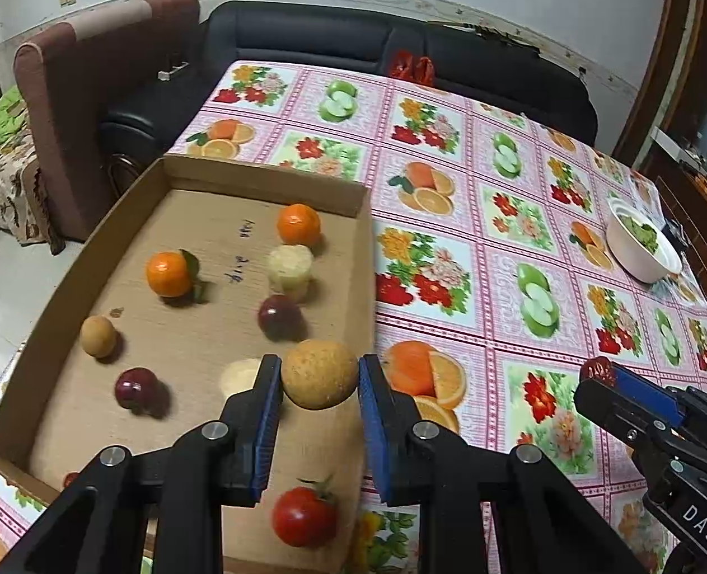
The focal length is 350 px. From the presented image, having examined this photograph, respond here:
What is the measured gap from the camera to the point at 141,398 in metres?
0.161

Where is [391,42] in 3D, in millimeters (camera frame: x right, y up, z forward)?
(177, 969, 1127)

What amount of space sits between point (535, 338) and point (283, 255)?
8.88 inches

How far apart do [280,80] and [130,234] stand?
310 mm

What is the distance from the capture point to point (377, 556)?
15.4 centimetres

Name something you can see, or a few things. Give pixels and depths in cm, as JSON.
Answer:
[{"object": "box", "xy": [368, 268], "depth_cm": 24.5}, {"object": "round brown fruit", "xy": [318, 374], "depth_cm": 10.9}]

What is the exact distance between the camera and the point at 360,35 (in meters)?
1.130

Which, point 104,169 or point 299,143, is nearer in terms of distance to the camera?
point 299,143

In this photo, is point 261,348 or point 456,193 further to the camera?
point 456,193

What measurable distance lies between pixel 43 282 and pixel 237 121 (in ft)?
4.303

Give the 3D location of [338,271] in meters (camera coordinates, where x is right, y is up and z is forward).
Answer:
(-0.012, 0.012, 0.277)

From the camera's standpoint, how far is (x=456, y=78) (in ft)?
3.844

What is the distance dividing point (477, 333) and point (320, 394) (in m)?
0.196

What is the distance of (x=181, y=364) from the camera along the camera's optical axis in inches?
7.85

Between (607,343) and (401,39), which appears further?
(401,39)

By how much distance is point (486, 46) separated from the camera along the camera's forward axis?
114.2 centimetres

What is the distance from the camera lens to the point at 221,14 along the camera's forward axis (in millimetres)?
1093

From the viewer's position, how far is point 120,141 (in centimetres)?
96.0
